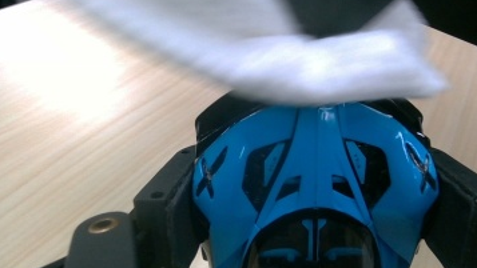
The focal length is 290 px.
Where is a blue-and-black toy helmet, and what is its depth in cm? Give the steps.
Pixel: (315, 188)
Opposite edges: (192, 197), (431, 204)
Apparent size = sqrt((431 - 192)^2 + (204 - 197)^2) = 239 px
Actual size: about 6.2 cm
Depth = focal length * actual size / apparent size = 290 * 6.2 / 239 = 7.5 cm
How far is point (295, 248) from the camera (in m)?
0.072
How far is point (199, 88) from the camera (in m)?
0.290
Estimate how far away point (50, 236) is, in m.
0.188
